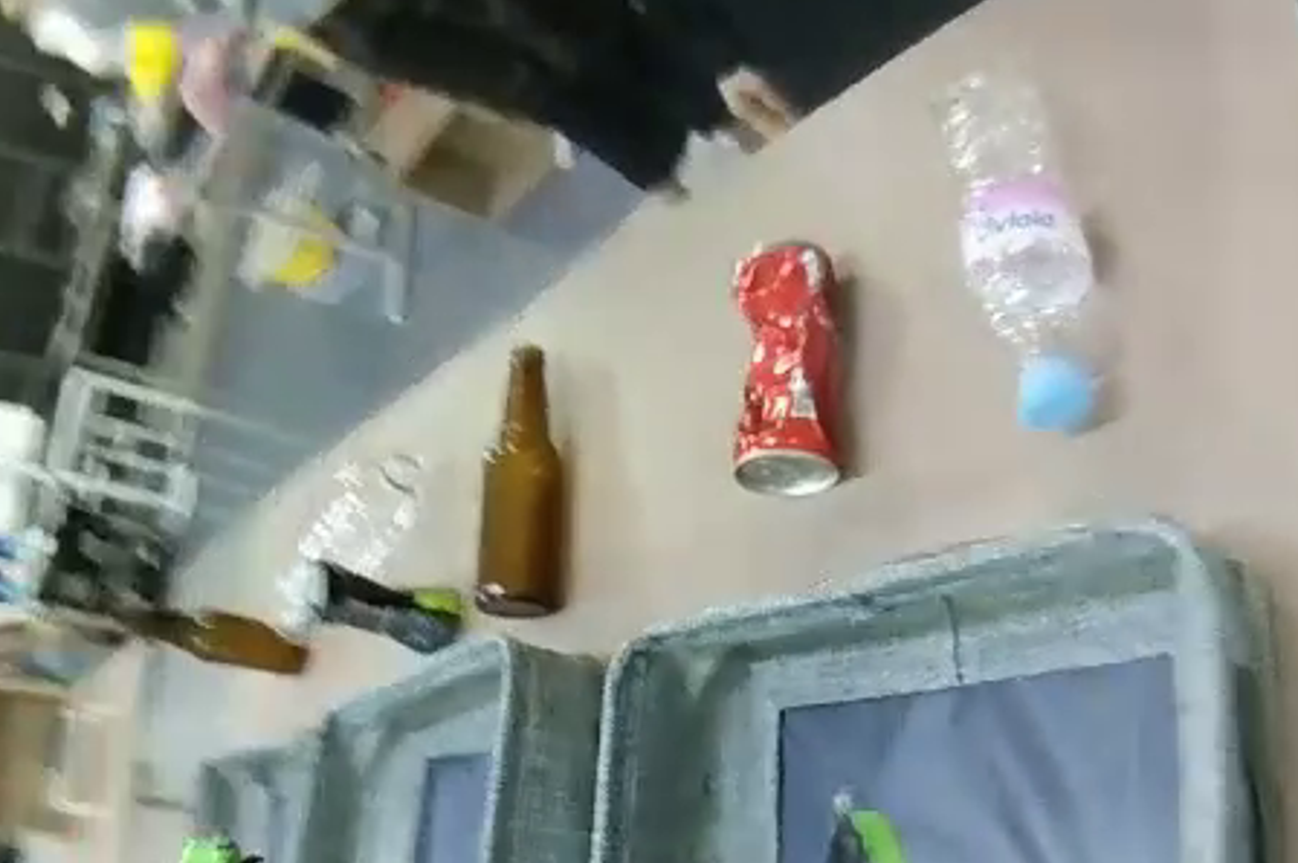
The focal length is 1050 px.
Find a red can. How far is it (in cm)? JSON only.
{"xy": [786, 279], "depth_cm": 50.6}
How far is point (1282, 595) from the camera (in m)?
0.30
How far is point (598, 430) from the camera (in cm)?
69.4
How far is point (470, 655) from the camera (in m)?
0.60
